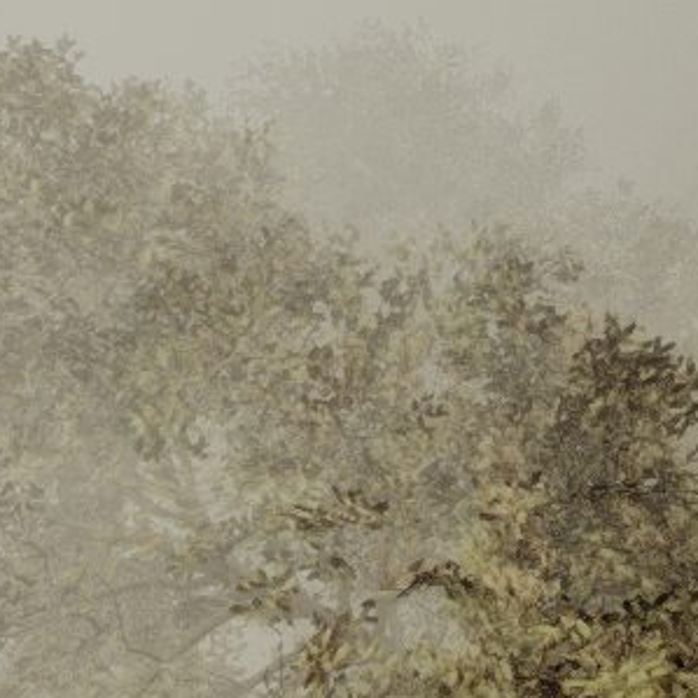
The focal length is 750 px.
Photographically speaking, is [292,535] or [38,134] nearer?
[38,134]

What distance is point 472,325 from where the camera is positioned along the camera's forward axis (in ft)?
24.4

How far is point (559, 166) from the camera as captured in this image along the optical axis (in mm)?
24143

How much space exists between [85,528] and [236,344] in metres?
4.63

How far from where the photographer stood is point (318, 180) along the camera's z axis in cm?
2012

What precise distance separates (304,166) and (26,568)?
6232 mm

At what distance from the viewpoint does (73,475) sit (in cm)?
1027

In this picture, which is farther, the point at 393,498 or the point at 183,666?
the point at 183,666

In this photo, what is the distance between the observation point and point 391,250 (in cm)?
910

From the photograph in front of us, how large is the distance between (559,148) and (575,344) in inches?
699

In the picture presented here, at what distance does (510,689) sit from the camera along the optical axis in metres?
4.11

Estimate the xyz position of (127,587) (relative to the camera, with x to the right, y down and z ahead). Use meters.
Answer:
(-2.35, 2.61, 9.24)

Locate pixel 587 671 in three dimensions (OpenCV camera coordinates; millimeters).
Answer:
(1477, 1950, 4509)

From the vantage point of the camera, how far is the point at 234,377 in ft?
22.6

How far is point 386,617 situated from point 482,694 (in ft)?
20.3

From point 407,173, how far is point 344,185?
2321 mm

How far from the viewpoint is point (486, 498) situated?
201 inches

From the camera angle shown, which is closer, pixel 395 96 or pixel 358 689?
pixel 358 689

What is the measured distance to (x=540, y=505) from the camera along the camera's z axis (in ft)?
17.3

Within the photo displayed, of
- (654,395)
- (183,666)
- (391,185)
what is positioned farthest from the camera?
(391,185)

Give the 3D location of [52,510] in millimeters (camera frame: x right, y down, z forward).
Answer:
(-2284, 1252, 6697)

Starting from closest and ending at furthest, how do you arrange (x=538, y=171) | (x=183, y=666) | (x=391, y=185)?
(x=183, y=666), (x=391, y=185), (x=538, y=171)

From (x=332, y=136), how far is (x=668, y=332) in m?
13.0
